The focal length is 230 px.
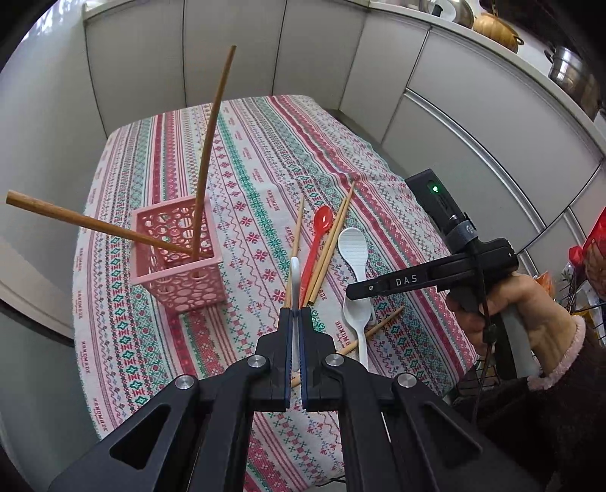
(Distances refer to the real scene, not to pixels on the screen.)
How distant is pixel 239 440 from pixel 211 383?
29mm

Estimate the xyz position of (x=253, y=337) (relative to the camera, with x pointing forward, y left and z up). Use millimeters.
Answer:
(240, 47, -90)

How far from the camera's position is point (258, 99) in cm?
54.1

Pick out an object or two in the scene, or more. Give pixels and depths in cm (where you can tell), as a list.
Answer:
- white rice paddle (295, 269)
- striped patterned tablecloth (265, 151): 41.4 cm

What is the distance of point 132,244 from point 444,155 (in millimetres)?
930

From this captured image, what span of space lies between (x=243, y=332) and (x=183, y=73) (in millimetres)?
1006

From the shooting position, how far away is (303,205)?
0.34 metres

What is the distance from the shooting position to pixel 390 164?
95.7 cm

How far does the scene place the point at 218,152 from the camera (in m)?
0.40

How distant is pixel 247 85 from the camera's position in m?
0.83

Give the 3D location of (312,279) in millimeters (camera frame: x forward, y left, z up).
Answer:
(282, -19, -29)

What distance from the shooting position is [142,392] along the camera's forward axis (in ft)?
0.58

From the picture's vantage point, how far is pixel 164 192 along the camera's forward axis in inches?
12.86

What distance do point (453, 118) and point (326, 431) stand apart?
92.5 centimetres

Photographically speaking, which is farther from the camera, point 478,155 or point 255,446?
point 478,155

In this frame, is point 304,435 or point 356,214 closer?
point 304,435

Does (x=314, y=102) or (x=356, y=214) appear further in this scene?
(x=314, y=102)

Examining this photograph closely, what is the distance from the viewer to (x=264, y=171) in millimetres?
384
